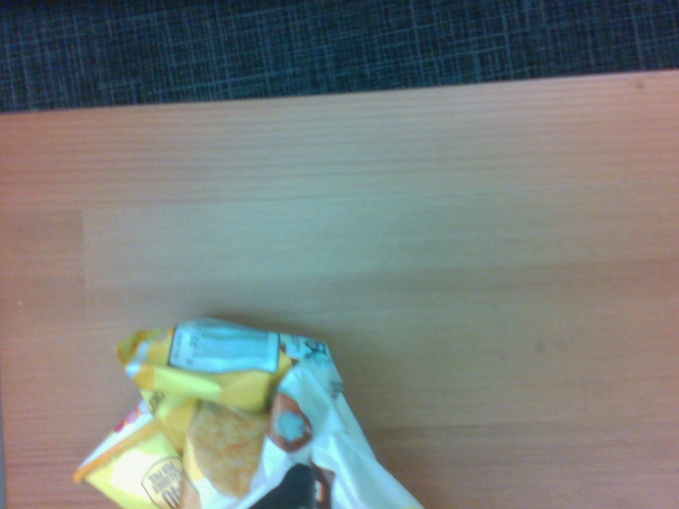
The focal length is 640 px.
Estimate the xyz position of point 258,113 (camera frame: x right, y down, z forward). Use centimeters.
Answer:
(-3.4, -5.5, 26.5)

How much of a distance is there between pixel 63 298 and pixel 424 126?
163 mm

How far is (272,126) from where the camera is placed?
26.5 cm

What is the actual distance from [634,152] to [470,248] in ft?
0.24

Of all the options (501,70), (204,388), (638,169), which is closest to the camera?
(204,388)

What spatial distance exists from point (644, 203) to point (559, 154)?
0.04 metres

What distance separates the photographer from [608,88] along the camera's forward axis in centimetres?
25.8

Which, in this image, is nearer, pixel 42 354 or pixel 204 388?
pixel 204 388

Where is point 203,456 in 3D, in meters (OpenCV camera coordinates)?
(-0.042, 0.064, 0.198)

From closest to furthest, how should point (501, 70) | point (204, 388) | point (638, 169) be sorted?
point (204, 388) → point (638, 169) → point (501, 70)

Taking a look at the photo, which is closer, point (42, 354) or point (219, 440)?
point (219, 440)

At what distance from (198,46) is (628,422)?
654 mm

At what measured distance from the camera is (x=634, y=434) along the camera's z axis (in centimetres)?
24.8

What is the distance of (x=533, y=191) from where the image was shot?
258 millimetres

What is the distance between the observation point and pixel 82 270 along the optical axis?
0.872 feet

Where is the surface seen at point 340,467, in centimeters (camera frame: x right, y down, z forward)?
(0.0, 6.0, 17.7)

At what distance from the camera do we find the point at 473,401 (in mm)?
253

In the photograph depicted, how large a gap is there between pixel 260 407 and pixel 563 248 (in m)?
0.13

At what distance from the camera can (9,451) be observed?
26.1 cm

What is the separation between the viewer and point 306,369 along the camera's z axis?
8.05 inches

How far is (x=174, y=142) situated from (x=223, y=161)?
2.2cm

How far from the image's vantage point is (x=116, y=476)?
0.23m
